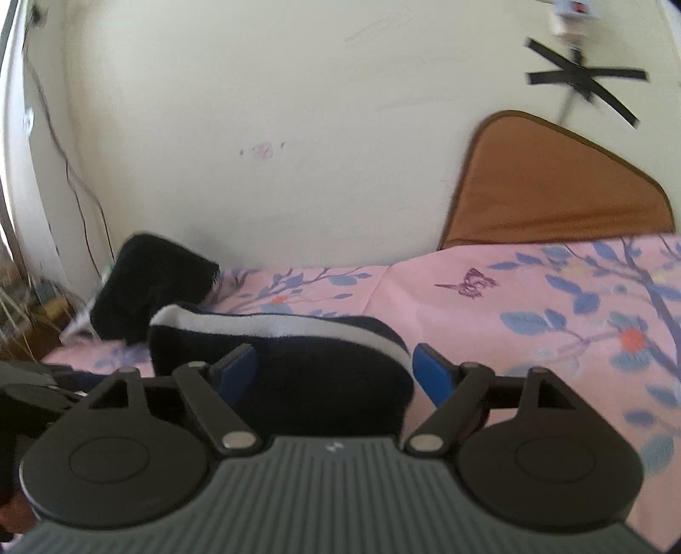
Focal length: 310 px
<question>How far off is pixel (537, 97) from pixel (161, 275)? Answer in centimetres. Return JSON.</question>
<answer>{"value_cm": 59.3}</answer>
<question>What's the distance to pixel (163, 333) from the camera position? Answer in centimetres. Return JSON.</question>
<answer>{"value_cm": 19.2}</answer>
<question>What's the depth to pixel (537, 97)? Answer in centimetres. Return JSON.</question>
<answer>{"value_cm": 30.7}</answer>
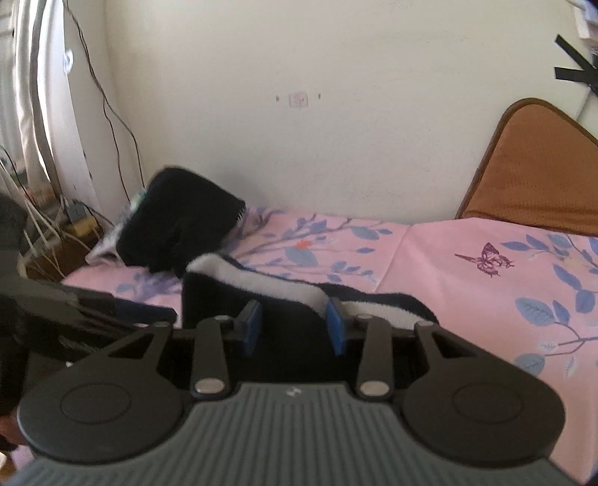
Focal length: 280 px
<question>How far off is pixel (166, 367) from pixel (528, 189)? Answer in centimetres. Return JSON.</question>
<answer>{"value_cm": 44.4}</answer>
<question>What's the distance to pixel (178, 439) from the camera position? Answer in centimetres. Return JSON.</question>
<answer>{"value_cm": 4.2}</answer>
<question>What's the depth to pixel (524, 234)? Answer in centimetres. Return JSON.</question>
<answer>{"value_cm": 29.1}</answer>
